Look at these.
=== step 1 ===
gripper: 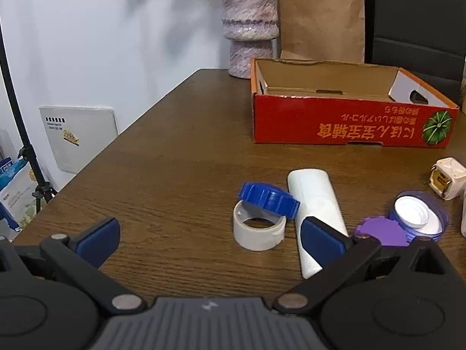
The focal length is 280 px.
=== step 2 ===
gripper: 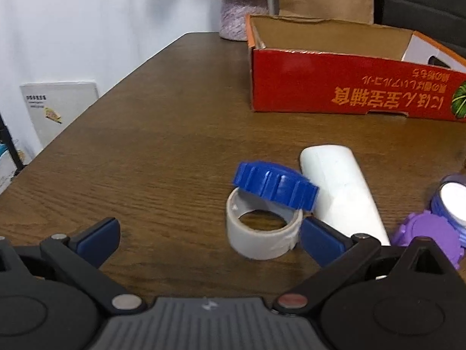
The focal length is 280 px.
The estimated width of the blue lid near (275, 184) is 0.8 inches.
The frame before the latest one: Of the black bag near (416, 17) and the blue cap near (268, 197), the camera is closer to the blue cap.
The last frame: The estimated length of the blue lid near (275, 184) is 2.0 inches.
